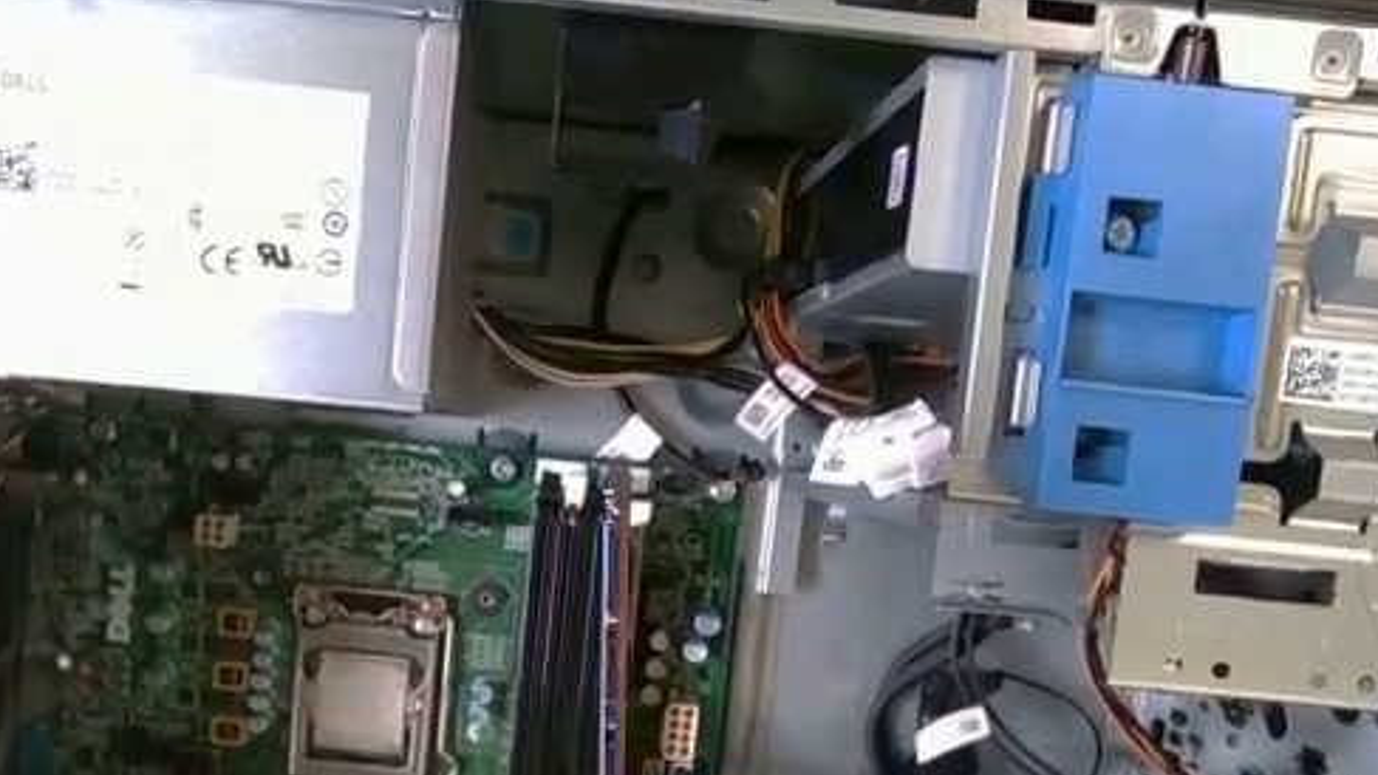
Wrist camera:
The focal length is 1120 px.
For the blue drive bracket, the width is five centimetres.
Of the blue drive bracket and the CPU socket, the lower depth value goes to the blue drive bracket.
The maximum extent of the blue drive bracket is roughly eight centimetres.
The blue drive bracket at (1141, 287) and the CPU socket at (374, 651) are twenty-five centimetres apart.
